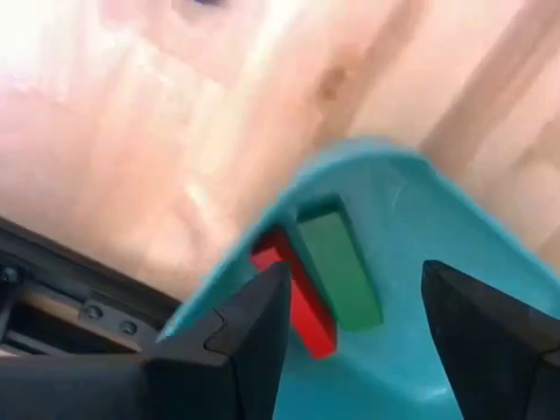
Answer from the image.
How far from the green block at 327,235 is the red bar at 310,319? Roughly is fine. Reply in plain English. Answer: distance from the red bar at 310,319 to the green block at 327,235 is roughly 5 cm
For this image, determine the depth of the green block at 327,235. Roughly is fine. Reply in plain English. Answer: The range from the camera to the green block at 327,235 is 20 cm.
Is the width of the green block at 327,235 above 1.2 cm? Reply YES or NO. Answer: YES
